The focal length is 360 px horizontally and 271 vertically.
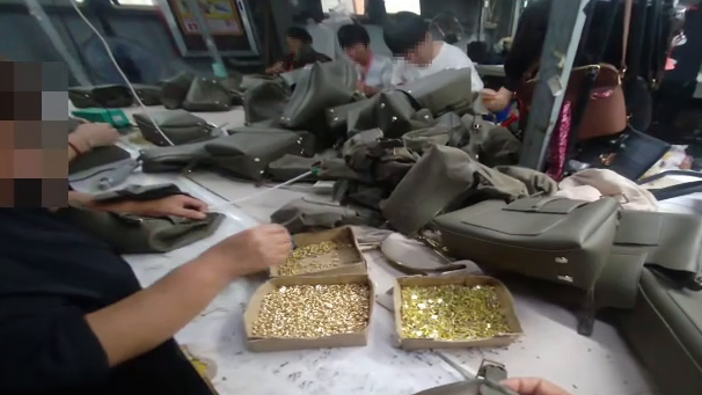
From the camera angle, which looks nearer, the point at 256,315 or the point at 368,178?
the point at 256,315

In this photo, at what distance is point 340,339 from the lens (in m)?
0.47

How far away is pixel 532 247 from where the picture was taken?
0.43 metres

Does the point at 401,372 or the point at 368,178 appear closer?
the point at 401,372

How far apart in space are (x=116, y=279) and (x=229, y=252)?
0.761 feet

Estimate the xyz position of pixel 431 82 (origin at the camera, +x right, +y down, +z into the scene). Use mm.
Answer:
(239, -426, 1087)

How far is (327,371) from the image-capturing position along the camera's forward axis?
17.26 inches

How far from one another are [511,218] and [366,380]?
371 mm

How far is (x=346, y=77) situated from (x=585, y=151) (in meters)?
0.90

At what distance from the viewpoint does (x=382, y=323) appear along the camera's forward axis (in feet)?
1.65

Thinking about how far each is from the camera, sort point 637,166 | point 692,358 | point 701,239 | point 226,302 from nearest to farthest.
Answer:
point 692,358 < point 701,239 < point 226,302 < point 637,166

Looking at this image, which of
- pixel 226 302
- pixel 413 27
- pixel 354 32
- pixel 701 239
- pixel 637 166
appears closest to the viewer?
pixel 701 239

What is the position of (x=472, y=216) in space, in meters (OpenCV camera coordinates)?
(0.208, 0.042, 0.596)

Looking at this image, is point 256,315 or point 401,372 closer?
point 401,372

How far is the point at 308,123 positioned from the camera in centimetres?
129.6

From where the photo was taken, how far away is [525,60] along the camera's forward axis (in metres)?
0.77

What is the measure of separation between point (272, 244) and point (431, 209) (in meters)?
0.29

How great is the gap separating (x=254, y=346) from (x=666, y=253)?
586 mm

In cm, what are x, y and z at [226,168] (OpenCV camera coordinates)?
(-33.5, -9.6, 117.5)

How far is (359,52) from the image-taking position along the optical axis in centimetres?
239.5

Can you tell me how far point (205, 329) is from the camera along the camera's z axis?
1.772ft

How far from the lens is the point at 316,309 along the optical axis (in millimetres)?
538

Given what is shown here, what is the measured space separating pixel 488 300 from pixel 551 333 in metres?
0.11
